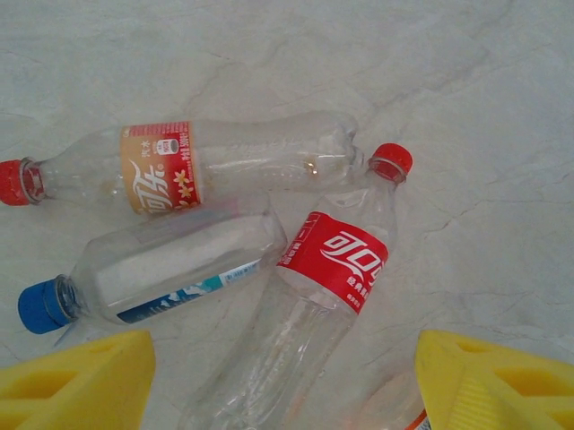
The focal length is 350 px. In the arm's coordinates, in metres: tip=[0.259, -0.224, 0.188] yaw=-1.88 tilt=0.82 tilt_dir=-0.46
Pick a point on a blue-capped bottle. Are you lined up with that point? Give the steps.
Blue-capped bottle: pixel (153, 279)
Spot straight below the gripper: (250, 347)
Error right in the image: about -0.059 m
Error up in the image: about 0.038 m
Image right, in the arm's axes = (cos(yaw), sin(yaw)) = (cos(-1.88), sin(-1.88)) = (-0.304, -0.953)
Image up, in the arm's axes = (-sin(yaw), cos(yaw)) = (0.953, -0.304)
Move = error right * image right + error up * image up = -0.059 * (-0.304, -0.953) + 0.038 * (0.953, -0.304) = (0.054, 0.045) m
Goal = tip + move = (0.259, -0.224) + (0.054, 0.045) = (0.313, -0.179) m
Distance to move = sqrt(0.054^2 + 0.045^2) = 0.070 m
Lined up (within 0.02 m)? 0.070 >= 0.02, so no
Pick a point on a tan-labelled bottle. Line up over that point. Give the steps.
Tan-labelled bottle: pixel (162, 171)
Spot straight below the gripper: (250, 347)
Error right in the image: about -0.059 m
Error up in the image: about 0.103 m
Image right, in the arm's axes = (cos(yaw), sin(yaw)) = (cos(-1.88), sin(-1.88)) = (-0.304, -0.953)
Image up, in the arm's axes = (-sin(yaw), cos(yaw)) = (0.953, -0.304)
Move = error right * image right + error up * image up = -0.059 * (-0.304, -0.953) + 0.103 * (0.953, -0.304) = (0.116, 0.025) m
Goal = tip + move = (0.259, -0.224) + (0.116, 0.025) = (0.375, -0.199) m
Distance to move = sqrt(0.116^2 + 0.025^2) = 0.119 m
Lined up already (within 0.02 m)? 0.119 >= 0.02, so no
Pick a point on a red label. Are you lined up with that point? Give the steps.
Red label: pixel (334, 260)
Spot straight below the gripper: (250, 347)
Error right in the image: about 0.047 m
Error up in the image: about 0.050 m
Image right, in the arm's axes = (cos(yaw), sin(yaw)) = (cos(-1.88), sin(-1.88)) = (-0.304, -0.953)
Image up, in the arm's axes = (-sin(yaw), cos(yaw)) = (0.953, -0.304)
Move = error right * image right + error up * image up = 0.047 * (-0.304, -0.953) + 0.050 * (0.953, -0.304) = (0.033, -0.060) m
Goal = tip + move = (0.259, -0.224) + (0.033, -0.060) = (0.292, -0.284) m
Distance to move = sqrt(0.033^2 + (-0.060)^2) = 0.068 m
Lined up (within 0.02 m)? 0.068 >= 0.02, so no
